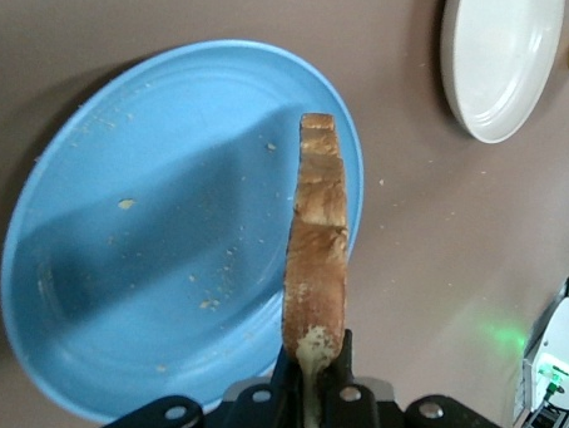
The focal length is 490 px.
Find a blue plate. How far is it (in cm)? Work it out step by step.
Pixel: (144, 265)
Edge pixels: (60, 404), (292, 54)
Size in pixels = √((292 - 60)² + (404 - 54)²) = 420 px
Real size ≈ 19.9 cm
Depth = focal length · real size / size in pixels = 490 · 19.9 / 420 = 23.2 cm
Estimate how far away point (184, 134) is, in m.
0.250
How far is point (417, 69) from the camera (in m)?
0.388
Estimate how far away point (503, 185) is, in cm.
57.7
